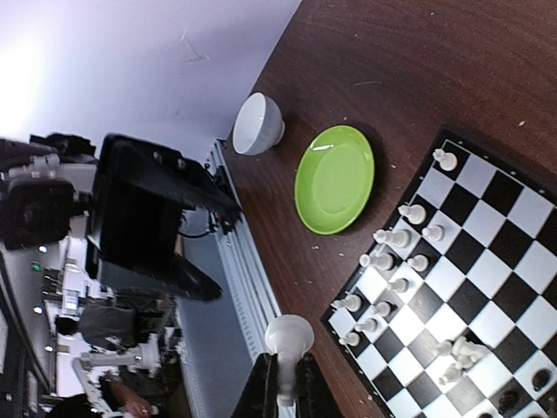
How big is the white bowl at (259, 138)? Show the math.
Physical span ≈ 10.7 cm
Edge pixels: (250, 154), (269, 97)
Apparent span = √((269 − 250)² + (154 − 97)²) = 60 px
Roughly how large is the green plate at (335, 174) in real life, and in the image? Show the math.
Physical span ≈ 14.8 cm
Edge pixels: (321, 233), (347, 127)
Apparent span = √((347 − 321)² + (233 − 127)²) = 109 px
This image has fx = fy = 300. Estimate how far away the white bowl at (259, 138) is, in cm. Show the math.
Distance = focal length × physical span ÷ apparent span = 300 × 10.7 ÷ 60 = 53.5 cm
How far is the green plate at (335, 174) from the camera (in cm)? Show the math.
Distance = focal length × physical span ÷ apparent span = 300 × 14.8 ÷ 109 = 40.7 cm
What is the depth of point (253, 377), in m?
0.07
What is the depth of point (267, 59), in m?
0.70
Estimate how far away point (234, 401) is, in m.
0.53
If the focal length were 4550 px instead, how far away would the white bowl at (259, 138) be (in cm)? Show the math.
Distance = focal length × physical span ÷ apparent span = 4550 × 10.7 ÷ 60 = 811.4 cm
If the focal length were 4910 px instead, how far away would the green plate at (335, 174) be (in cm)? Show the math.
Distance = focal length × physical span ÷ apparent span = 4910 × 14.8 ÷ 109 = 666.7 cm
